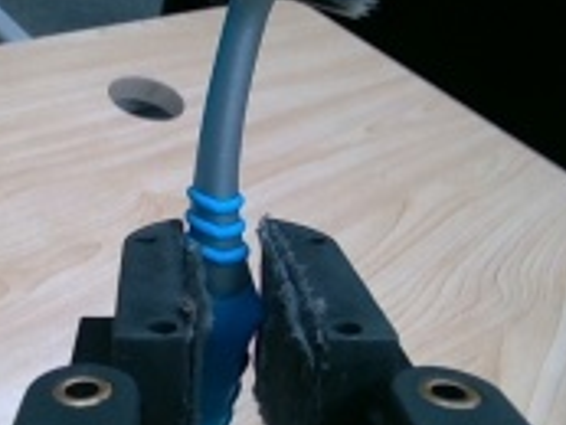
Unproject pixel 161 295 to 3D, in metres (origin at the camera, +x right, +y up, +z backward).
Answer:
(-0.015, -0.010, -0.084)

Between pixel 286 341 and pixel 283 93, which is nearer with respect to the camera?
pixel 286 341

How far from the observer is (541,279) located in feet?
1.447

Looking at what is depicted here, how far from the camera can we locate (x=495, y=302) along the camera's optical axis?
0.408 m

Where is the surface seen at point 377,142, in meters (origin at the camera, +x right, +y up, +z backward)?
(0.061, 0.047, -0.499)

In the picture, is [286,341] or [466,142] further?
[466,142]

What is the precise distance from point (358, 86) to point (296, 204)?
0.175 m

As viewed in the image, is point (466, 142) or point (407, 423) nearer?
point (407, 423)

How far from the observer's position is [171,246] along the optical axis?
97 mm

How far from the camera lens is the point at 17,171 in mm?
347

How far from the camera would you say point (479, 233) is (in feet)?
1.491

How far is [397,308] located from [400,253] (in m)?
0.048

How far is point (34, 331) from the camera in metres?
0.278

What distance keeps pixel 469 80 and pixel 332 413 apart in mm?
846

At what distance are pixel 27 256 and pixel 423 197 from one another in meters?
0.257

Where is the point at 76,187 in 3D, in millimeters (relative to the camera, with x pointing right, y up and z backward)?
(-106, 13, -356)

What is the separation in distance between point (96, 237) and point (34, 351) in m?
0.077

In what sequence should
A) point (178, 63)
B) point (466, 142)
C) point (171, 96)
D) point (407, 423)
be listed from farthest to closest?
point (466, 142), point (178, 63), point (171, 96), point (407, 423)

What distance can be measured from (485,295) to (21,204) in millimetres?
252

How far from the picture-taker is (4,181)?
0.339 meters

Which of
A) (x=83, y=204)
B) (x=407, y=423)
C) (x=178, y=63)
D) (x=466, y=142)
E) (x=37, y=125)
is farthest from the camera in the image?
(x=466, y=142)

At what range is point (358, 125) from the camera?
50.9 cm

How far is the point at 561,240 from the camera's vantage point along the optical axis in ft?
1.588
